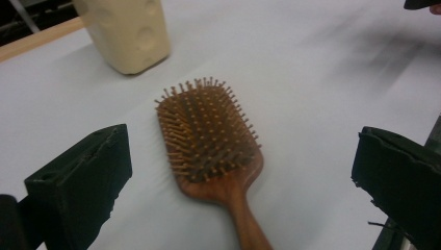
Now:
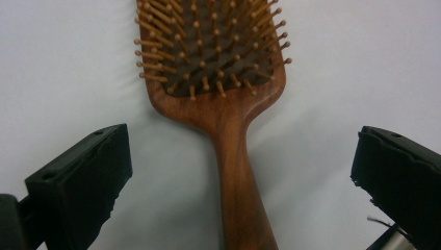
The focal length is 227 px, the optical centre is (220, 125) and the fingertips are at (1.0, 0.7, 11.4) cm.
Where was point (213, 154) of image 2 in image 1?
[228, 217]
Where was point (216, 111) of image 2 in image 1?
[223, 187]
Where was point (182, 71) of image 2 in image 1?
[198, 165]
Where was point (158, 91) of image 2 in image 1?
[184, 181]
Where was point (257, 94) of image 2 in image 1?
[246, 169]
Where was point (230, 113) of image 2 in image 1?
[232, 185]
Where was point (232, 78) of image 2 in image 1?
[229, 163]
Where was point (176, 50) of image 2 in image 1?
[192, 154]
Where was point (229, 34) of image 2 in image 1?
[221, 139]
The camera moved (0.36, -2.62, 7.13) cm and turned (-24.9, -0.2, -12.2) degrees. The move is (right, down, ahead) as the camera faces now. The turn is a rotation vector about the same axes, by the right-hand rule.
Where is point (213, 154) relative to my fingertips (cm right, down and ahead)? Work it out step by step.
Match in image 1: (228, 217)
Lens distortion: small
With the camera's turn undone = (228, 217) rotated by (24.9, 0.2, 12.2) degrees = (220, 114)
Parallax in y = 114 - 154 = -40 px
Pixels from centre = 114 - 125 = -11 px
Depth = (focal length × move down - pixels from centre × move ahead) / parallax = (227 × (-2.62) - (-11) × 7.13) / (-40) = (-594.74 - (-78.43)) / (-40) = -516.31 / (-40) = 12.9 cm
Right of the camera = (x - centre x) × depth / focal length = (213 - 220) × 12.9 / 227 = -0.4 cm
Down from the camera = (y - centre y) × depth / focal length = (154 - 125) × 12.9 / 227 = 1.6 cm
Offset = (right, down, depth) - fingertips = (-0.4, 1.6, 12.9) - (1.0, 0.7, 11.4) = (-1.4, 0.9, 1.5) cm
Between the fingers? maybe
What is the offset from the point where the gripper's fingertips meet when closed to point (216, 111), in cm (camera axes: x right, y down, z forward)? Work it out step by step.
Match in image 1: (223, 187)
Lens distortion: small
With the camera's turn undone = (223, 187) rotated by (24.9, 0.2, 12.2) degrees = (221, 87)
Parallax in y = 87 - 111 = -24 px
Pixels from centre = 87 - 125 = -38 px
Depth = (focal length × move down - pixels from centre × move ahead) / parallax = (227 × (-2.62) - (-38) × 7.13) / (-24) = (-594.74 - (-270.94)) / (-24) = -323.8 / (-24) = 13.5 cm
Right of the camera = (x - centre x) × depth / focal length = (216 - 220) × 13.5 / 227 = -0.2 cm
Down from the camera = (y - centre y) × depth / focal length = (111 - 125) × 13.5 / 227 = -0.8 cm
Offset = (right, down, depth) - fingertips = (-0.2, -0.8, 13.5) - (1.0, 0.7, 11.4) = (-1.2, -1.5, 2.1) cm
Between the fingers? no
